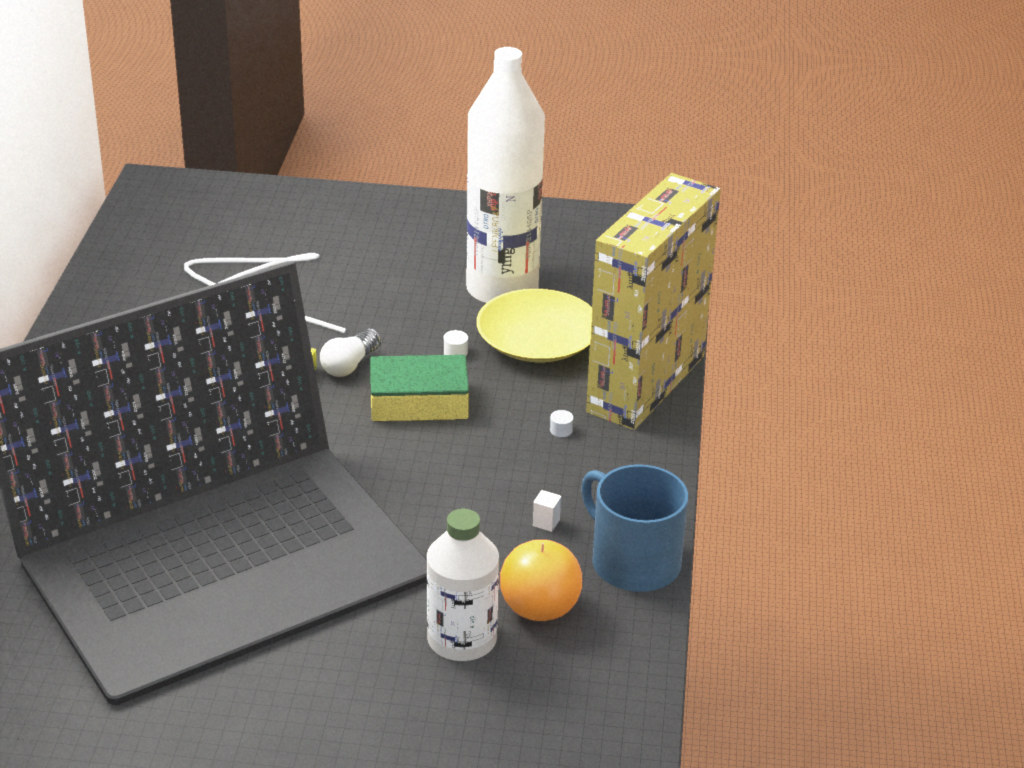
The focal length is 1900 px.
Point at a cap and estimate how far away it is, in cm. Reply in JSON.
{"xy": [561, 423], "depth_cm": 206.8}
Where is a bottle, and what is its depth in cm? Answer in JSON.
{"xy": [462, 590], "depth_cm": 174.3}
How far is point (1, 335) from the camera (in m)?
2.24
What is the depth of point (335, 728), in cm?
172.1
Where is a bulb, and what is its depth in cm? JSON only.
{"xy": [348, 352], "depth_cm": 213.6}
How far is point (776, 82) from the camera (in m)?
4.68
